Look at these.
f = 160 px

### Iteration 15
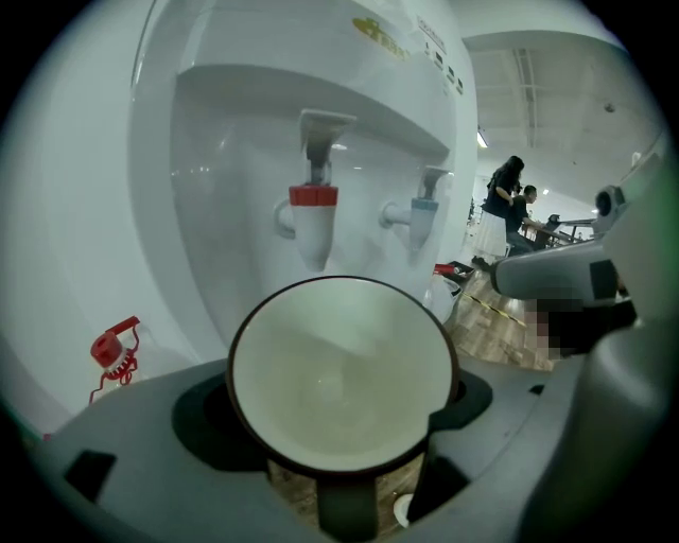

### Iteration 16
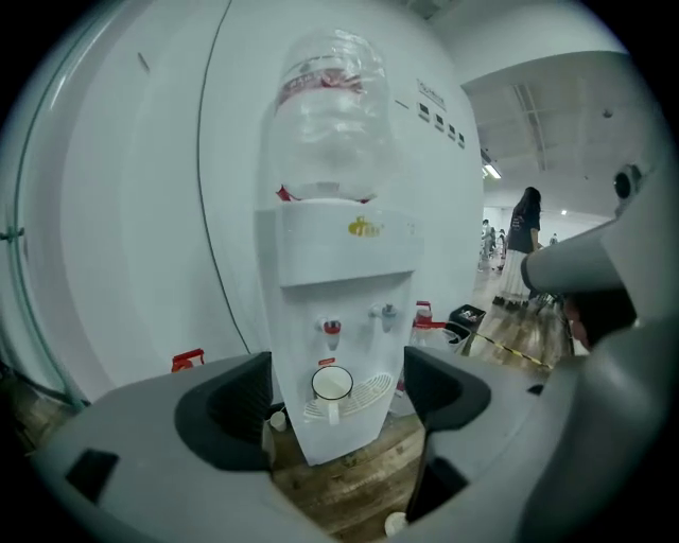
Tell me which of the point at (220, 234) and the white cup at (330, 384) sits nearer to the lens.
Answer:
The white cup at (330, 384).
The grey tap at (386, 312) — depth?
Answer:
0.266m.
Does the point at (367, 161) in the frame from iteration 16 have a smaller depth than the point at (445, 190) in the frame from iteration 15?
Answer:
No.
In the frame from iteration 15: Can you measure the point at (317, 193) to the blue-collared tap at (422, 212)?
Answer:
0.103m.
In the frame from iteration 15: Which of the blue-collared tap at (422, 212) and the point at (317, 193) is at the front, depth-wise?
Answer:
The point at (317, 193).
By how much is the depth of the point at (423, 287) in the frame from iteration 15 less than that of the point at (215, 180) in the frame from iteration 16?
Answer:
0.070m.
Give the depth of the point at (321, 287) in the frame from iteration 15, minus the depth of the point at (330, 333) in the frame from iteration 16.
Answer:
-0.127m.
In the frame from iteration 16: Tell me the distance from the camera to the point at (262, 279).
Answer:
0.181m.
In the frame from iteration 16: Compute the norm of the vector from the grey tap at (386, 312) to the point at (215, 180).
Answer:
0.487m.
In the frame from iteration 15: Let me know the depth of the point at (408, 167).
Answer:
0.150m.
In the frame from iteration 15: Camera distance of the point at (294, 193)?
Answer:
0.063m.
